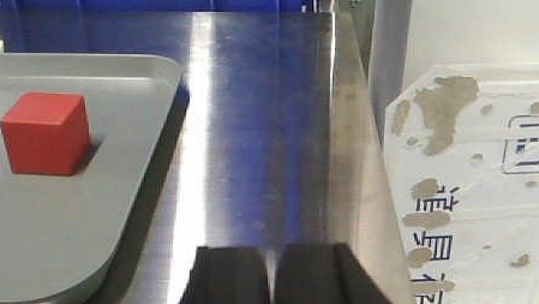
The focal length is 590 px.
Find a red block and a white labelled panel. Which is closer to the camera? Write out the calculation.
Red block: at (43, 132), depth ~ 31.6 cm
White labelled panel: at (493, 215), depth ~ 92.0 cm
Compare the depths: 31.6 < 92.0
Answer: red block
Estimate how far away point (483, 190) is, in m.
0.90
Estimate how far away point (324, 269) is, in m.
0.10
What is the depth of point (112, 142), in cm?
36.3
